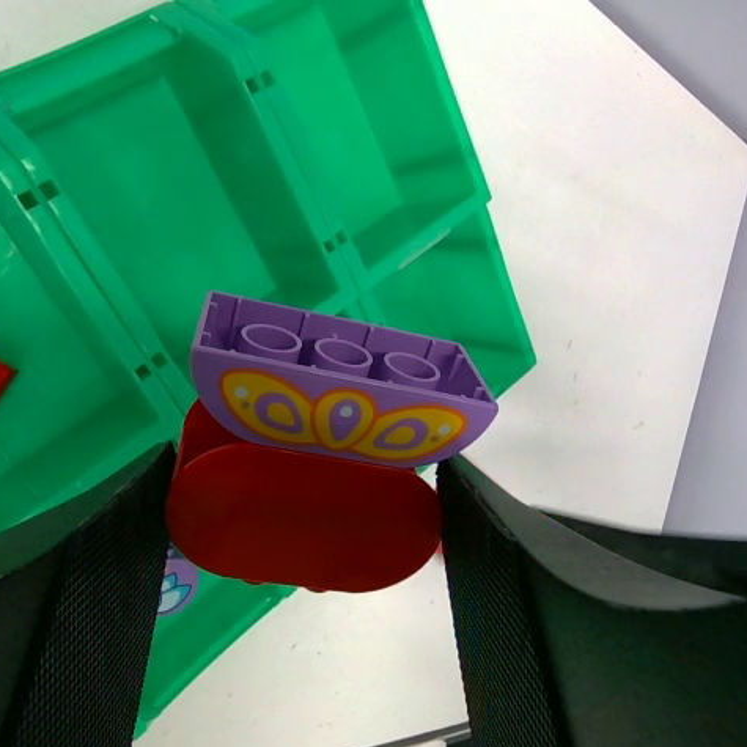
What would the purple lego at 291,378 measure tip to tip? Reply in plain English.

From one end to the other, the purple lego at 291,378 is roughly 5.8 centimetres.

Can I get the width of the purple lego at 291,378? Reply in plain English.

The purple lego at 291,378 has a width of 2.9 centimetres.

